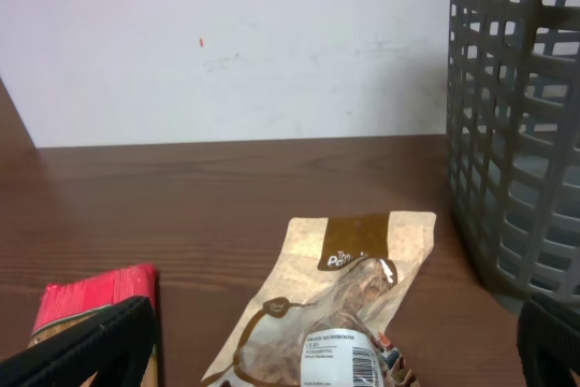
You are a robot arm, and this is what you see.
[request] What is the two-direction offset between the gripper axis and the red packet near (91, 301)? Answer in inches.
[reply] left by 7.3 / down by 5.1
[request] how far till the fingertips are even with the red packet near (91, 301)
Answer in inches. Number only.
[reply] 5.6
